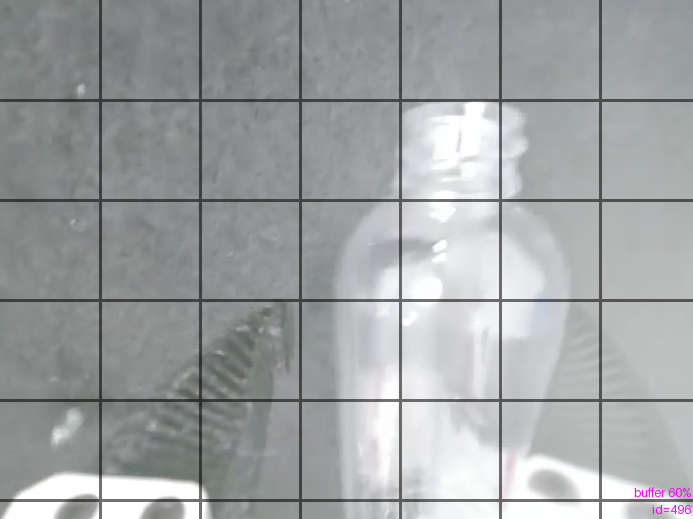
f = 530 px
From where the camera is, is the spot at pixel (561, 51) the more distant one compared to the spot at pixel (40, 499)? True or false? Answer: true
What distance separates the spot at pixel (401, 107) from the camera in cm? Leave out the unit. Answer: 10.6
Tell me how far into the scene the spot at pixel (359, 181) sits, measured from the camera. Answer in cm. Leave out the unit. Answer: 11.3
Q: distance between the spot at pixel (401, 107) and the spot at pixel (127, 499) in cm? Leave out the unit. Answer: 8.3
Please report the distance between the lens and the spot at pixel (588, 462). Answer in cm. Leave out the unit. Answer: 8.3
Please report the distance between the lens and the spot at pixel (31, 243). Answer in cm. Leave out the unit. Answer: 12.5
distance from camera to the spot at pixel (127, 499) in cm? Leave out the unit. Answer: 7.4
